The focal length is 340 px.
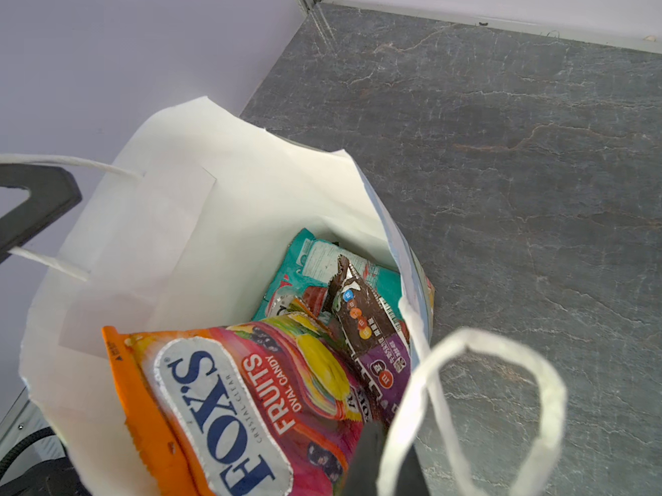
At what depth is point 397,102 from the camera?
19.88 inches

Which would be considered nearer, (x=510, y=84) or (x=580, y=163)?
(x=580, y=163)

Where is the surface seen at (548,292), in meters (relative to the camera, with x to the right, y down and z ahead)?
(0.233, 0.045, 0.330)

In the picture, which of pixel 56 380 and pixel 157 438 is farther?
pixel 56 380

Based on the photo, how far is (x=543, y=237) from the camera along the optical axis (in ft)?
1.149

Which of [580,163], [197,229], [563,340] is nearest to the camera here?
[197,229]

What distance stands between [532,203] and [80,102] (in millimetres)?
612

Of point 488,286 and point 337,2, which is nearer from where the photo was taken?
point 488,286

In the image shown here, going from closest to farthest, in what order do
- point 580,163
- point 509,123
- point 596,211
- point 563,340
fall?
point 563,340
point 596,211
point 580,163
point 509,123

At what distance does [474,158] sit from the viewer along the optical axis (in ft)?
1.377

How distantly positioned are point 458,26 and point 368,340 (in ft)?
1.643

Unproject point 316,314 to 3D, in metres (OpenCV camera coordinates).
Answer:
(-0.008, 0.048, 0.262)

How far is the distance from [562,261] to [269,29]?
632mm

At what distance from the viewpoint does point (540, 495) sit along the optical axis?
0.281 metres

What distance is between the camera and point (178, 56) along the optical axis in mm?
580

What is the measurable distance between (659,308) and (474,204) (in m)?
0.209

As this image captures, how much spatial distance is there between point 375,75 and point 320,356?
0.464 m

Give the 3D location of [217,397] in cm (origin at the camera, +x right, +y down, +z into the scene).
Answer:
(-5.5, 7.0, 17.9)

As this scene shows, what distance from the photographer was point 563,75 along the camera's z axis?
40.4 centimetres

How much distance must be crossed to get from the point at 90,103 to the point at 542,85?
622 mm

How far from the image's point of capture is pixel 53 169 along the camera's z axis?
0.589 ft

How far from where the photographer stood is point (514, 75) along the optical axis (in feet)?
1.427

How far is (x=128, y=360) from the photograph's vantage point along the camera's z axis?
6.89 inches
